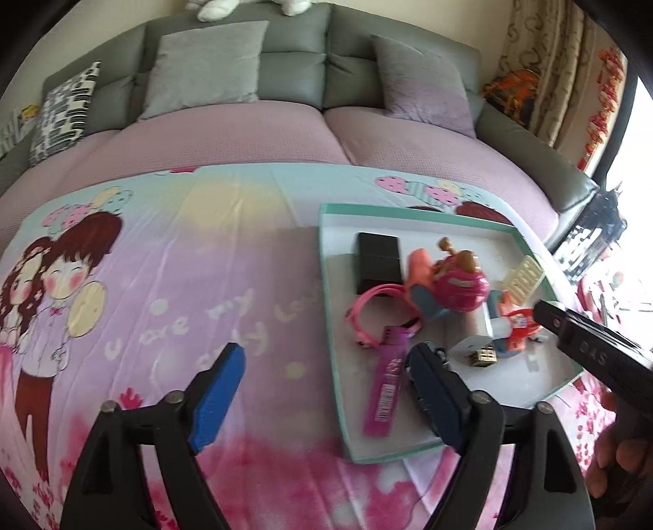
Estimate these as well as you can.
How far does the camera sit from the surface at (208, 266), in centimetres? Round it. About 22 cm from the camera.
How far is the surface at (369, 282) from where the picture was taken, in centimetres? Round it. I'd say 20 cm.
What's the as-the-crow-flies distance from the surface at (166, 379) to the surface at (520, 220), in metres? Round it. 0.59 m or so.
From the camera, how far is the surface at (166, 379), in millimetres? The depth is 153 mm.
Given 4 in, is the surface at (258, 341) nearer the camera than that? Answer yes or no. no
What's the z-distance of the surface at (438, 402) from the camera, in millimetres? Depth: 76 mm.
